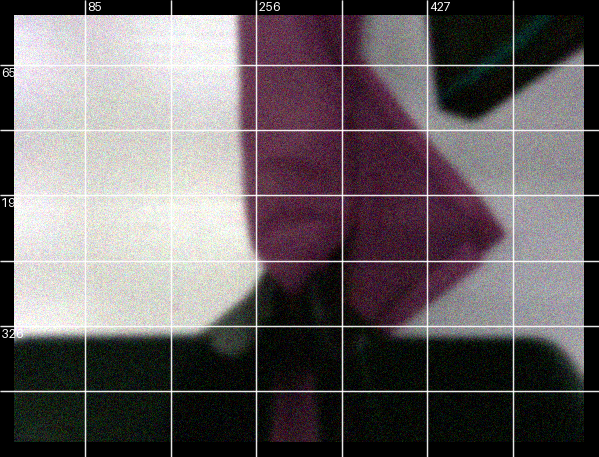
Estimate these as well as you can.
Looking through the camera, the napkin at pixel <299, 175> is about twelve centimetres away.
